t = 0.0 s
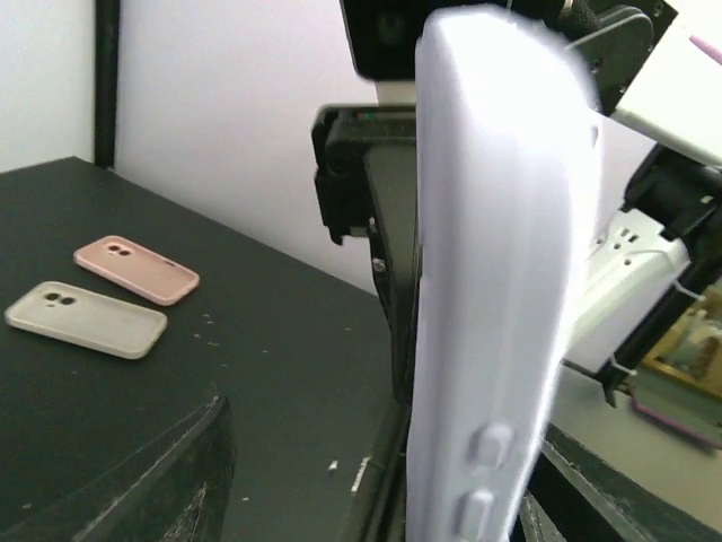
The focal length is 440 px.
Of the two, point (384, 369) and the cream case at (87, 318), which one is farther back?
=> point (384, 369)
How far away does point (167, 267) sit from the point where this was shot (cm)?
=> 63
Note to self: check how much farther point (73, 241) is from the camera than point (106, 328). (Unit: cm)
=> 11
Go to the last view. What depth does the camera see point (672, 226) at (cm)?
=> 38
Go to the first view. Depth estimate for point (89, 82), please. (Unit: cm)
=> 77
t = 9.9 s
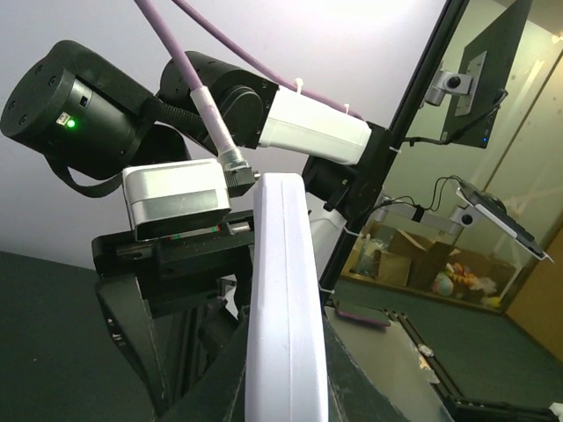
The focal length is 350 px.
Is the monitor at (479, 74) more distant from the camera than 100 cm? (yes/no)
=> No
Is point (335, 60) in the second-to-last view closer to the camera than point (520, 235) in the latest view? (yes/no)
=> No
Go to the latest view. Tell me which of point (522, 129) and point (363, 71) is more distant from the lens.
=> point (522, 129)
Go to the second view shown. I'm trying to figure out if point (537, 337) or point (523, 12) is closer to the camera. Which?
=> point (523, 12)
